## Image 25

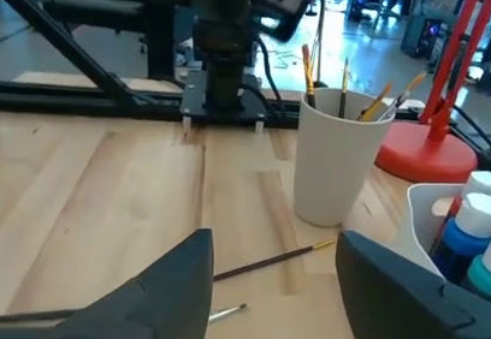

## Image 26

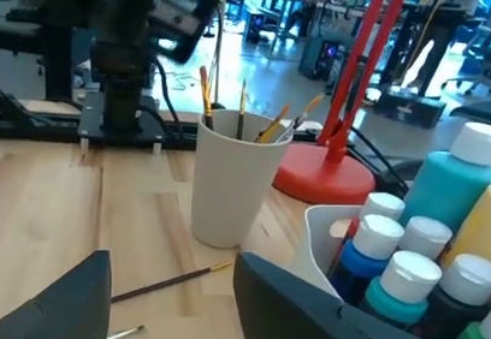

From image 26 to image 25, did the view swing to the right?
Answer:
No
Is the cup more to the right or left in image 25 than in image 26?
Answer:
Right
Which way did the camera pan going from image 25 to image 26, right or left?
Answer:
Right
